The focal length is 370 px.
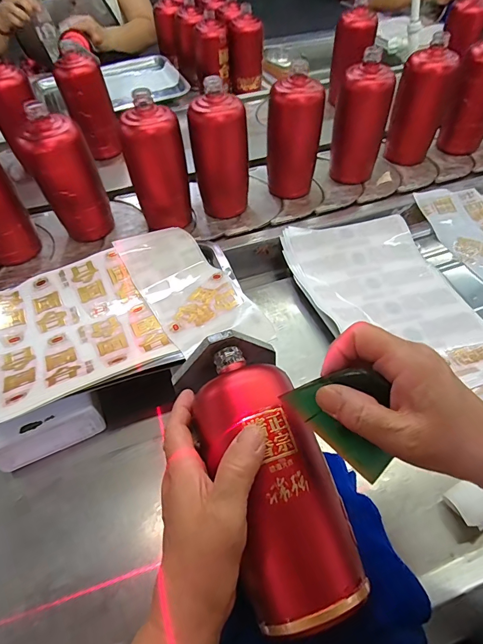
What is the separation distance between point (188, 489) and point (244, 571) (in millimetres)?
64

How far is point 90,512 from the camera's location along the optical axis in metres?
0.353

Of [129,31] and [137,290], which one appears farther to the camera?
[129,31]

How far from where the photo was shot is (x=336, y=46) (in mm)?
813

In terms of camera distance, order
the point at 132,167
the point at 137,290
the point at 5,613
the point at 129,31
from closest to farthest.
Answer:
the point at 5,613
the point at 137,290
the point at 132,167
the point at 129,31

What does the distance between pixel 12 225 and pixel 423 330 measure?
566 mm

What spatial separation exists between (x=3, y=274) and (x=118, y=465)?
350mm

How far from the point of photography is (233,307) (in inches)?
16.76

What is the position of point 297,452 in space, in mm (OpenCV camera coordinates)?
(38, 88, 252)

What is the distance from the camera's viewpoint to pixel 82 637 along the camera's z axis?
0.290 metres

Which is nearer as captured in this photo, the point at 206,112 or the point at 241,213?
the point at 206,112

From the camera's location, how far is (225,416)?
27.7cm

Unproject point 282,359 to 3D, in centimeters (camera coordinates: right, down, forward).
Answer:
(5.0, 4.6, 45.6)

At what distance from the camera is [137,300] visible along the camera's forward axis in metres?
0.462

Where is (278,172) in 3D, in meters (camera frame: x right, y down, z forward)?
(0.062, -0.251, 0.625)

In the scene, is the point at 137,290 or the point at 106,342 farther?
the point at 137,290

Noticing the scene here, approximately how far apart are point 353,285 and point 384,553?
326 mm

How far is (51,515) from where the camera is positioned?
0.349 metres

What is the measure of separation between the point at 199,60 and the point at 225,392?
36.25 inches

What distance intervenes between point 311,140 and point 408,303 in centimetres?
29.8

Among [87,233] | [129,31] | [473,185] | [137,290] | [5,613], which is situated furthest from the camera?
[129,31]

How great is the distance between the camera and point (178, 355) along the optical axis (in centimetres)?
38.3

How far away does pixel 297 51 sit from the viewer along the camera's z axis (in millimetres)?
1208
